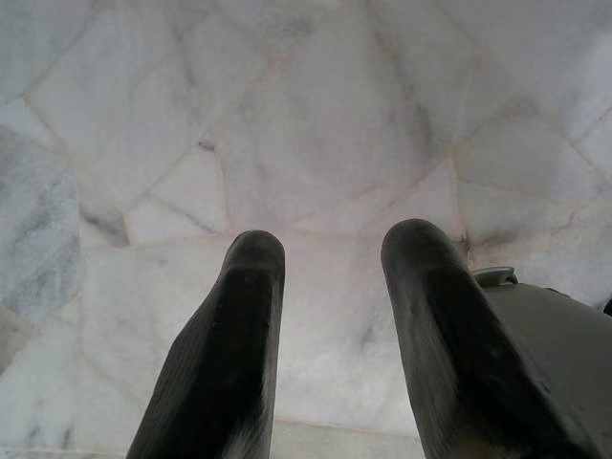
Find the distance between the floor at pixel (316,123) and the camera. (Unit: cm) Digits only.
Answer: 65.1
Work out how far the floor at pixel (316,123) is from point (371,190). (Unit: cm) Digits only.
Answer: 14.6
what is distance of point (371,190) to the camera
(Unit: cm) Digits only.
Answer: 63.9
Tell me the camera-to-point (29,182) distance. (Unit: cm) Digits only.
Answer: 72.7
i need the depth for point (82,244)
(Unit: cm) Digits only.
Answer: 71.3
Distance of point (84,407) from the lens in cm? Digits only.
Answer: 72.3
